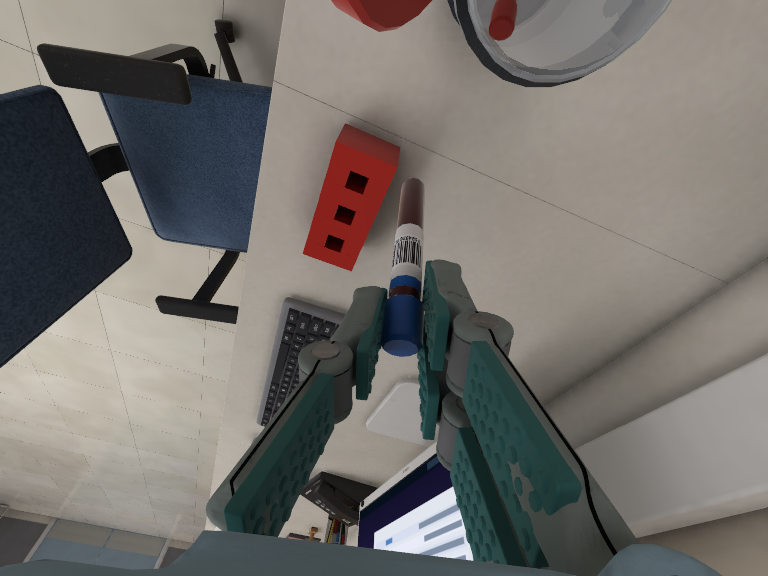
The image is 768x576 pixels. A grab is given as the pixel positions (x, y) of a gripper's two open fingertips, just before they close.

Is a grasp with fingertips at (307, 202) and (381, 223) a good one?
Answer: Yes

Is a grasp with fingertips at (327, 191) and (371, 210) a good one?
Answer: No

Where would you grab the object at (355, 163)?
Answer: [[313, 186], [383, 214]]

